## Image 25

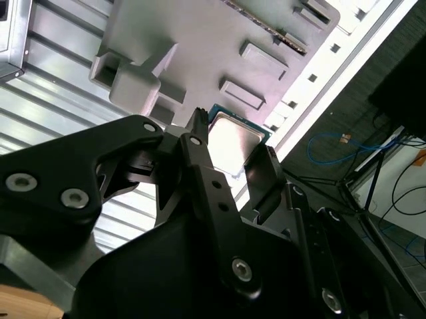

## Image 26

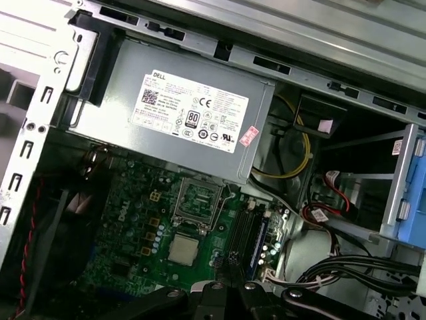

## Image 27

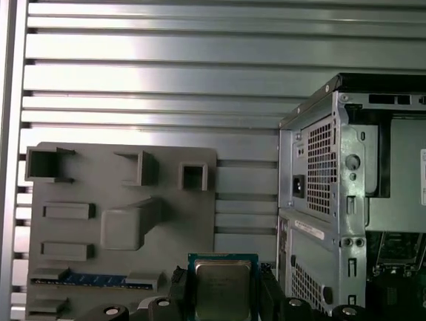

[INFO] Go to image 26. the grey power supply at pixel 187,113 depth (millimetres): 192
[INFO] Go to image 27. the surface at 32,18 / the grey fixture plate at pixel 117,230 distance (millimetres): 321
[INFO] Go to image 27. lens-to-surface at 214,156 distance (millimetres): 350
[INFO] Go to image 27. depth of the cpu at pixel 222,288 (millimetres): 147
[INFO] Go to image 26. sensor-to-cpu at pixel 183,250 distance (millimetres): 322
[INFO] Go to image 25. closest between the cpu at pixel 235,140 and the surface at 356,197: cpu at pixel 235,140
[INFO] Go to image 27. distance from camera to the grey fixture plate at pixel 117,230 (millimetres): 204
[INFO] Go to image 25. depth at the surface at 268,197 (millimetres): 131
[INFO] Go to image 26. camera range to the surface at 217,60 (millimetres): 189
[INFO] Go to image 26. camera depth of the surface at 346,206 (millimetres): 264
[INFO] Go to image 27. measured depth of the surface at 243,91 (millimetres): 360
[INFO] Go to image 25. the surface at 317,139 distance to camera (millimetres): 1338
